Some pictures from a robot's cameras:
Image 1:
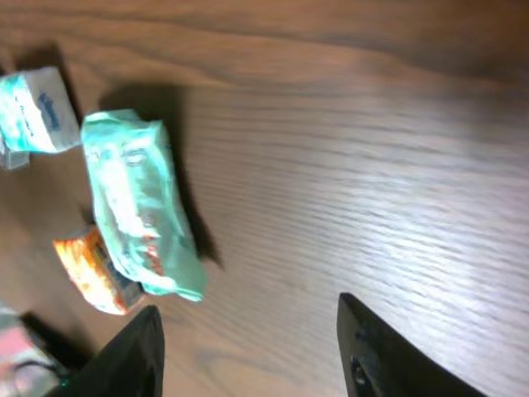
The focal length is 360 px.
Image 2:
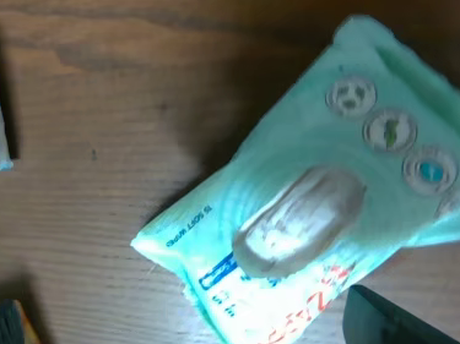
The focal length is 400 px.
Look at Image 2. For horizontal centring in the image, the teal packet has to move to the left.
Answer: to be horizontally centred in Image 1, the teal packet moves right.
